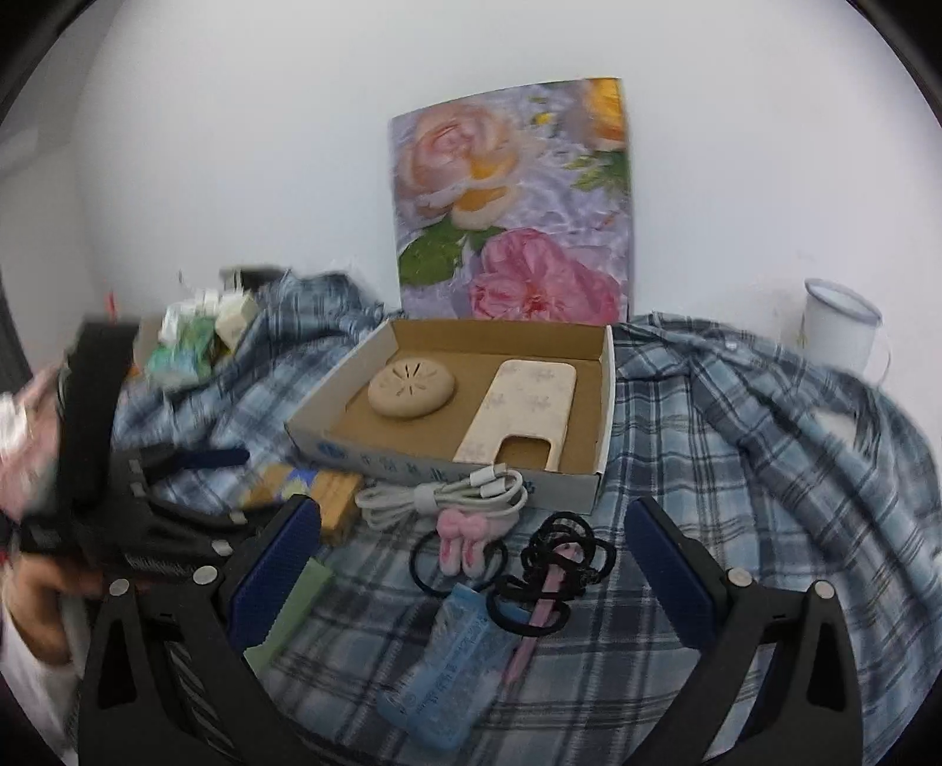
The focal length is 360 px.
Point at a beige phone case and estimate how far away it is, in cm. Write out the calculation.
Position in the image: (528, 400)
Endpoints: (479, 406), (567, 422)
Span in pixels = √((567 − 479)² + (422 − 406)²) = 89 px
Real span ≈ 6.9 cm
Distance = focal length × real span ÷ span in pixels = 360 × 6.9 ÷ 89 = 27.9 cm
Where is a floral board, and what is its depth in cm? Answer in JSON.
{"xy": [511, 187], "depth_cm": 34.6}
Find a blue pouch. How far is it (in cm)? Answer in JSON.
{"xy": [449, 687], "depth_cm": 10.3}
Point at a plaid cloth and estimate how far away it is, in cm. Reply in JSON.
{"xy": [714, 432], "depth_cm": 23.4}
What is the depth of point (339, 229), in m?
0.50
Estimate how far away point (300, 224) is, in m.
0.53
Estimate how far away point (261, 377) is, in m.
0.38
